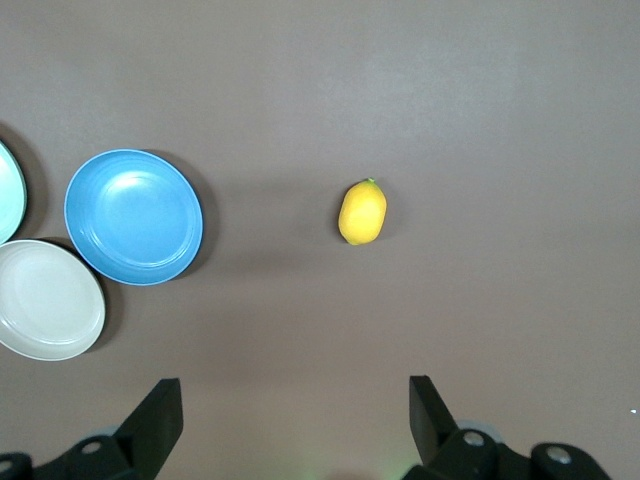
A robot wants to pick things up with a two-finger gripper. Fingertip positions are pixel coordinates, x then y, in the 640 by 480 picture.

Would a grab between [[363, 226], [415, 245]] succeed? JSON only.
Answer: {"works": false, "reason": "finger_hits_object"}

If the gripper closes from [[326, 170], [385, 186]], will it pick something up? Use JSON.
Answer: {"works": false, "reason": "slips"}

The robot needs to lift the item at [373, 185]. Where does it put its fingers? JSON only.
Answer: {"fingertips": [[335, 203], [389, 221]]}

